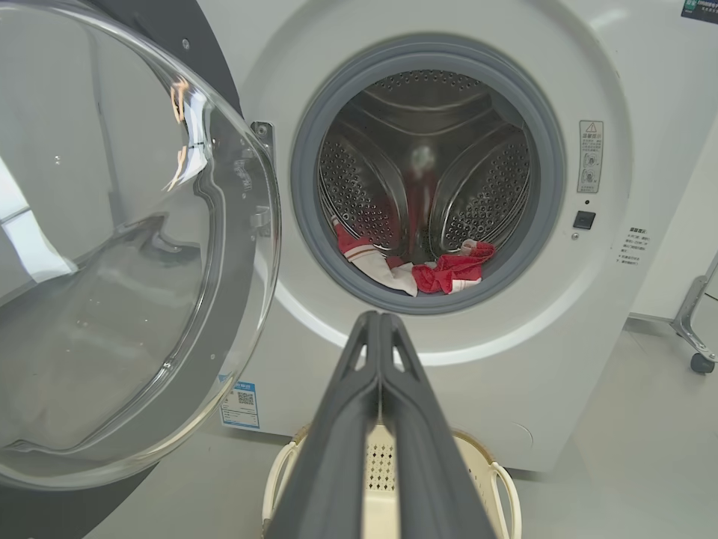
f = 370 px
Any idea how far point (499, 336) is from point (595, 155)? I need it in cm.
25.7 cm
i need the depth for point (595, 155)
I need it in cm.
39.5 cm
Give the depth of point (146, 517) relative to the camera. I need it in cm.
52.2 cm
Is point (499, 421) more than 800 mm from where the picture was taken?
no
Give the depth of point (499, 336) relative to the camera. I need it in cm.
49.9 cm
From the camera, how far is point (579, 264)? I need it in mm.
444 mm
